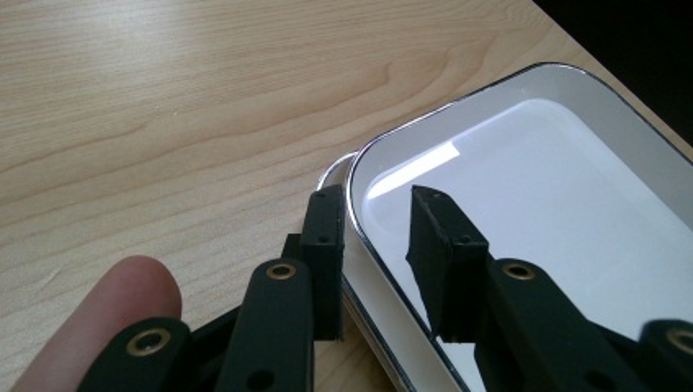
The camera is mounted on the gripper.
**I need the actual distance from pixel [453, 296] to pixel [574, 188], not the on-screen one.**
about 14.0 centimetres

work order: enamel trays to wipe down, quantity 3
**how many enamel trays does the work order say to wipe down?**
the work order says to wipe down 3 enamel trays.

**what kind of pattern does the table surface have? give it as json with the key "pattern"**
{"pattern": "wood grain"}

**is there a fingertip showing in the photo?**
yes, at the lower left

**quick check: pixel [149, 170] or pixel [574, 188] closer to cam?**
pixel [149, 170]

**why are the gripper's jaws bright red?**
they're not red, they're black

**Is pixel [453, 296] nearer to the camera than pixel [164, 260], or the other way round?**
pixel [453, 296]

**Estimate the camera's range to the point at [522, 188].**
about 16.7 centimetres

